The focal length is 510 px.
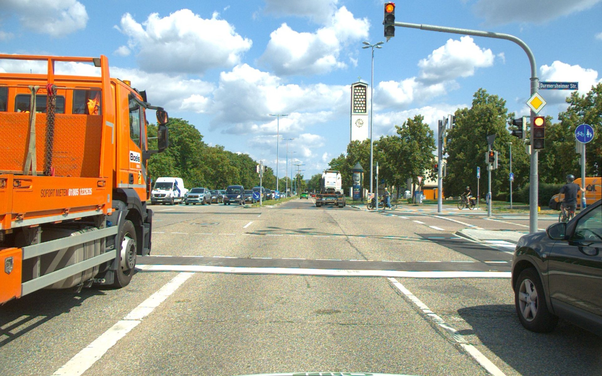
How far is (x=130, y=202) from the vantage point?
280 inches

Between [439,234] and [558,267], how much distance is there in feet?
36.0

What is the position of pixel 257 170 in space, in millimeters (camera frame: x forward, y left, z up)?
(40220, 3833, 1076)

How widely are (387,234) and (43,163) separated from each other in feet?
36.4

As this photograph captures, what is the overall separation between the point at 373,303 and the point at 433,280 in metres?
2.08

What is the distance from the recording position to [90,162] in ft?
21.1

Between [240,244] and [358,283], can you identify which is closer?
[358,283]

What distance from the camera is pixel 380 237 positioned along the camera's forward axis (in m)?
14.8

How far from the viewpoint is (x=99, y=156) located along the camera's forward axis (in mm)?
6422

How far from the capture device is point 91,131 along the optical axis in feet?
21.1

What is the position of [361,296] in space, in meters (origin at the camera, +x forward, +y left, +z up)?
(7.03, -0.78, -1.48)

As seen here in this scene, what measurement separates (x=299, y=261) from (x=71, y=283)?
16.3 ft

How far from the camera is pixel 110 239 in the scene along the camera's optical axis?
6.52m

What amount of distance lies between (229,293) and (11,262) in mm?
3281

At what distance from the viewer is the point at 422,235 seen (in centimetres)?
1553

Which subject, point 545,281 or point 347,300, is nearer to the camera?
point 545,281

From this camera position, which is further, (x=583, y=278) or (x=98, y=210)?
(x=98, y=210)

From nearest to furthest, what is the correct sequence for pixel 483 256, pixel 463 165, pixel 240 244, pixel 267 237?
pixel 483 256
pixel 240 244
pixel 267 237
pixel 463 165

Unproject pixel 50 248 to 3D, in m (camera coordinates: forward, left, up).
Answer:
(4.73, 2.39, -0.57)

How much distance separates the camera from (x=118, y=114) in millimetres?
7082

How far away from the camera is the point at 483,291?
24.5 feet

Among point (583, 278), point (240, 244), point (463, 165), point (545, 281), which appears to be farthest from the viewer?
point (463, 165)

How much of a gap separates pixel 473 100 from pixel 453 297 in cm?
5873
